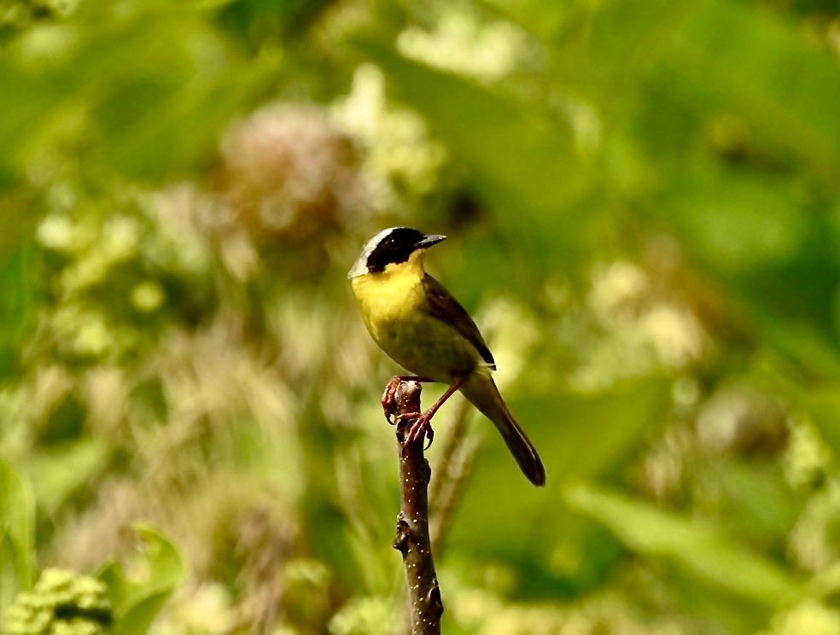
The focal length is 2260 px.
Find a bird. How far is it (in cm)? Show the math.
Pixel: (432, 334)
Edge pixels: (368, 242), (534, 483)
Span in pixels = √((534 - 368)² + (483 - 242)²) = 293 px
Real span ≈ 10.9 cm
Distance = focal length × real span / span in pixels = 2260 × 10.9 / 293 = 84.1 cm
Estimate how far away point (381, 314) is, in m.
0.828
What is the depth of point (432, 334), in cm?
83.8
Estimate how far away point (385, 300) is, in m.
0.836
